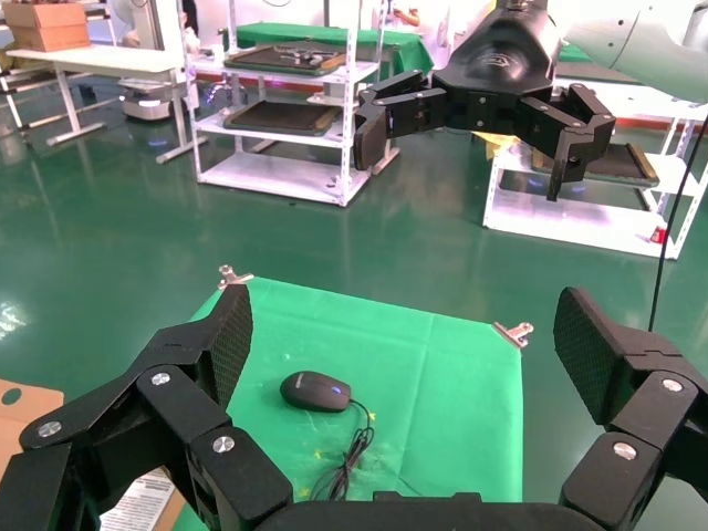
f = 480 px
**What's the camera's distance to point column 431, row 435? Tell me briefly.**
The depth of point column 431, row 435 is 0.660 m.

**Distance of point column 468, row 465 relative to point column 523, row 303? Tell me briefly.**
The real-world distance between point column 523, row 303 and point column 468, row 465 is approximately 1.419 m.

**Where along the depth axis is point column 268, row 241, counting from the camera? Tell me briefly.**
The camera sees point column 268, row 241 at a depth of 2.307 m.

